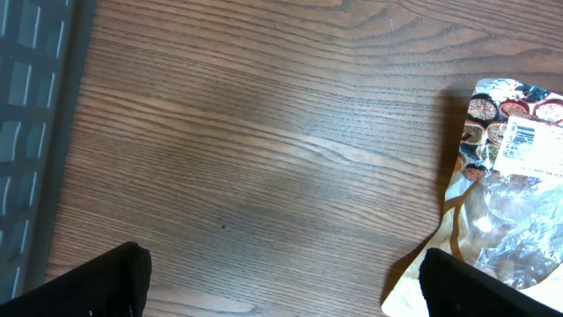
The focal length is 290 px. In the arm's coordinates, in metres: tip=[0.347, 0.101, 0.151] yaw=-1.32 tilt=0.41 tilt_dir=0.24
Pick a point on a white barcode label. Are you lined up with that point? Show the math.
White barcode label: at (530, 153)
Spot straight below the gripper: (280, 189)
Gap right in the image ~ 0.184 m
Gap up in the image ~ 0.036 m
Image right, in the arm's axes = (cos(yaw), sin(yaw)) = (cos(-1.32), sin(-1.32)) = (0.248, -0.969)
Image up, in the arm's axes = (-sin(yaw), cos(yaw)) = (0.969, 0.248)
Move = gap right * image right + gap up * image up = 0.184 * (0.248, -0.969) + 0.036 * (0.969, 0.248) = (0.081, -0.169) m
New position = tip + move = (0.347, 0.101) + (0.081, -0.169) = (0.428, -0.068) m
Length of the move = sqrt(0.081**2 + (-0.169)**2) = 0.187 m
Lined up (within 0.02 m)? 0.187 >= 0.02, so no
